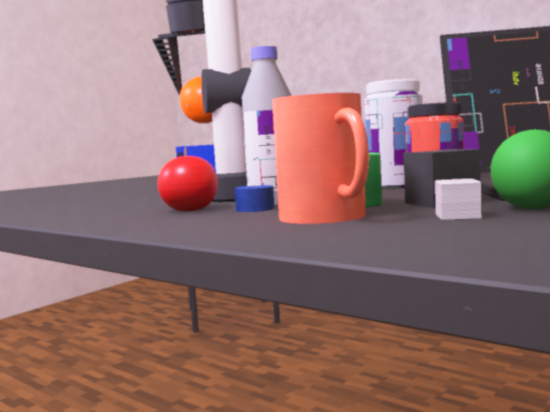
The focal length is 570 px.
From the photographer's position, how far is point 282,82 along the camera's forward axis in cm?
64.6

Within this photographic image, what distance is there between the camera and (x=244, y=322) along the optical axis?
271.7cm

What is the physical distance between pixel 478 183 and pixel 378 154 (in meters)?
0.14

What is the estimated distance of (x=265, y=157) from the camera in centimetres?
64.1

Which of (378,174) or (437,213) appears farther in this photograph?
(378,174)

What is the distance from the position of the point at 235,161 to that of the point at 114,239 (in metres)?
0.27

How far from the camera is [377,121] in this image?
2.426 feet

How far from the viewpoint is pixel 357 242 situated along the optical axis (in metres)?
0.38

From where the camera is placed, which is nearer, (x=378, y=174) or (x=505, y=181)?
(x=505, y=181)

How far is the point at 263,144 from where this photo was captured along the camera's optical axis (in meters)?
0.64

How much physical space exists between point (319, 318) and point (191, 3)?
2.02m

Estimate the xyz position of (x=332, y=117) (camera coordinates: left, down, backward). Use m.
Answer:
(-0.047, -0.073, -0.470)

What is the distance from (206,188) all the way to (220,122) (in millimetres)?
133

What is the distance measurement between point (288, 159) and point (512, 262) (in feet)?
0.75

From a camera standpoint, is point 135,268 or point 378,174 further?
point 378,174

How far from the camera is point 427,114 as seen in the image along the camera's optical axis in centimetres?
65.2

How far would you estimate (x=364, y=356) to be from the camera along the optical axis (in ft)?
7.25

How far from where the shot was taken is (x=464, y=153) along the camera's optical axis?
539 millimetres

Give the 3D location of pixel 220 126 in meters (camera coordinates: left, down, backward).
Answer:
(0.067, -0.098, -0.707)

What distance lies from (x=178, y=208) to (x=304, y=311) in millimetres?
2303

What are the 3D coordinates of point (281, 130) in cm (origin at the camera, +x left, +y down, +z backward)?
(-0.5, -6.4, -48.9)
